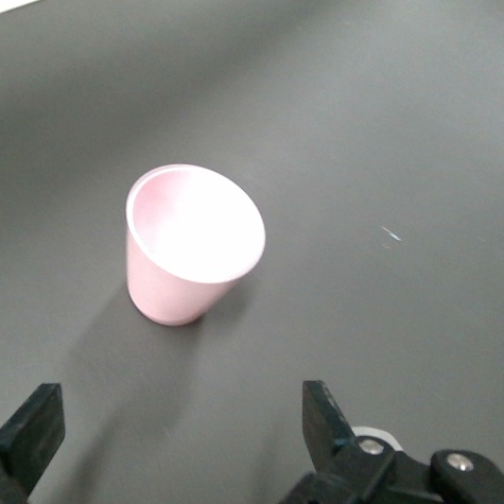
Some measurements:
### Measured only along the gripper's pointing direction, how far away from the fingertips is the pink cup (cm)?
11 centimeters

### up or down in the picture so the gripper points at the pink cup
Up

